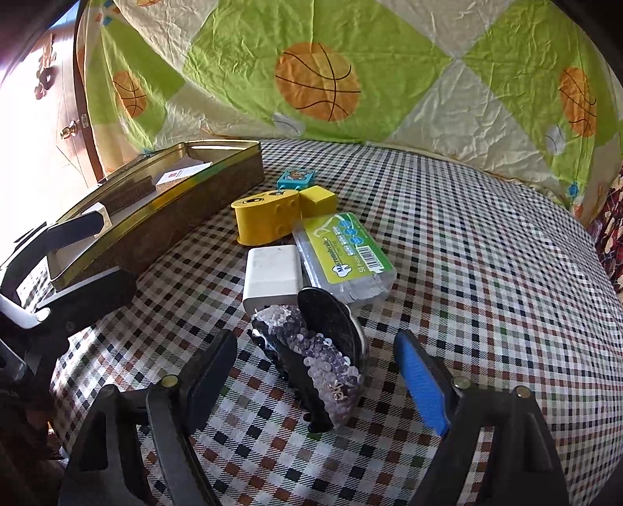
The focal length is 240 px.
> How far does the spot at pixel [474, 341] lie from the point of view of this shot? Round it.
13 cm
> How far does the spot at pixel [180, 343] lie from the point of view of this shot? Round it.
13 cm
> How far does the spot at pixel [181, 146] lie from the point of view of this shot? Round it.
34 cm
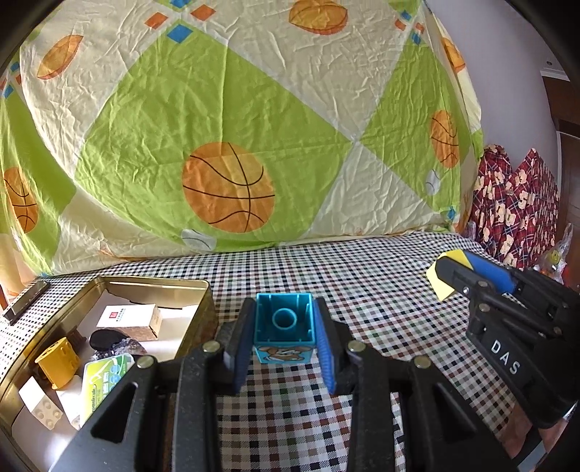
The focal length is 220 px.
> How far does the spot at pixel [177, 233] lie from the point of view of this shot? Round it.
37 cm
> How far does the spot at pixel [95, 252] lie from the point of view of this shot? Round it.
34 cm
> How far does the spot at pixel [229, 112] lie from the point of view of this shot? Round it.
30 cm
